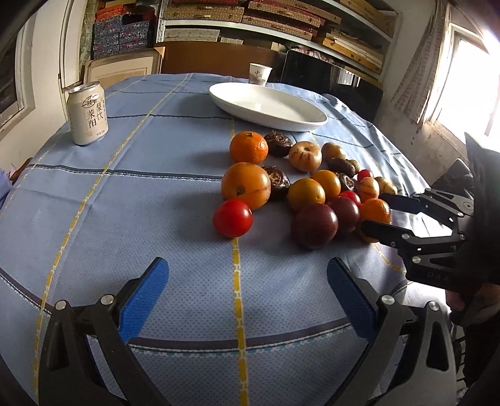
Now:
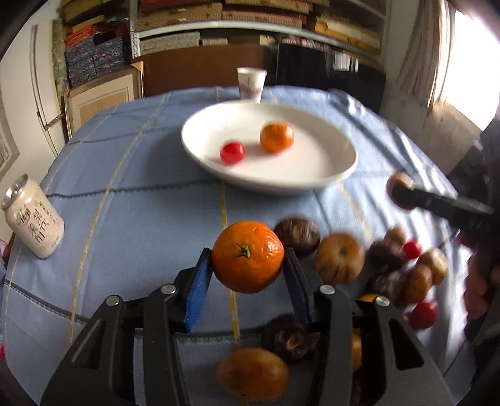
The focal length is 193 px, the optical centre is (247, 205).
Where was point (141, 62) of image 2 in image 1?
[163, 48]
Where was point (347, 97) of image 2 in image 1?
[338, 101]
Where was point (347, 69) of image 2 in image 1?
[349, 84]
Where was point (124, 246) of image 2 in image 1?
[162, 137]
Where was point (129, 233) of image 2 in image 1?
[166, 132]
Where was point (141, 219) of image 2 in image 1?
[175, 128]
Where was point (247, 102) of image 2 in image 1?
[255, 85]
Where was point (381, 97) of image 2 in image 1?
[375, 112]
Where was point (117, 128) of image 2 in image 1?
[150, 88]
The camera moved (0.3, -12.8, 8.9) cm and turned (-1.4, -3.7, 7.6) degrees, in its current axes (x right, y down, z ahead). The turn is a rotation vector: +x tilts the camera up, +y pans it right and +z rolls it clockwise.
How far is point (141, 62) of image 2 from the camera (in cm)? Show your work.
Same point in image 1: (163, 48)
Lens distortion: too large to triangulate
Depth by eye: about 79.9 cm
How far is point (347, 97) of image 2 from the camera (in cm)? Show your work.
Same point in image 1: (338, 101)
Lens distortion: too large to triangulate
Depth by eye: about 52.4 cm
